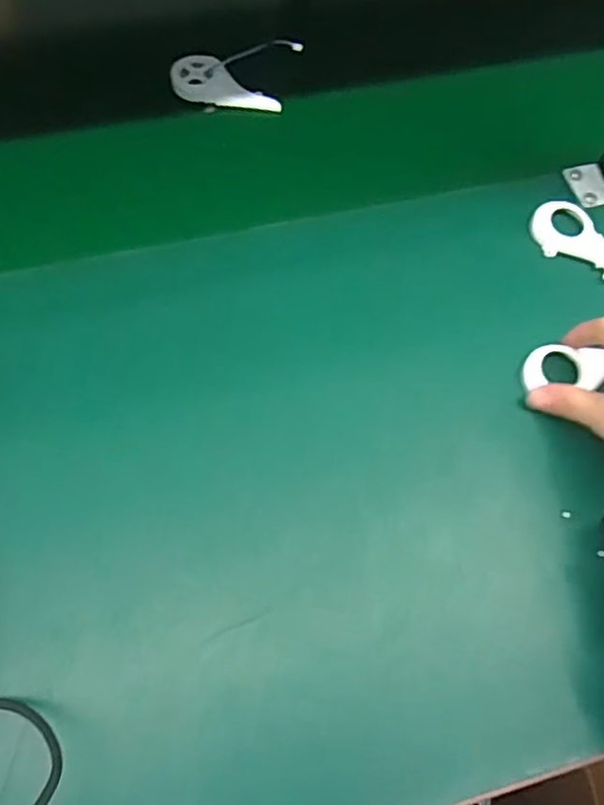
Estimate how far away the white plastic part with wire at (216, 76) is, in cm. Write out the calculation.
Endpoints: (172, 90), (303, 44)
Physical span ≈ 11.9 cm
Apparent span = sqrt((303 - 172)^2 + (90 - 44)^2) = 139 px
Focal length ≈ 620 px
Distance from the camera = focal length * physical span / apparent span = 620 * 11.9 / 139 = 53.1 cm
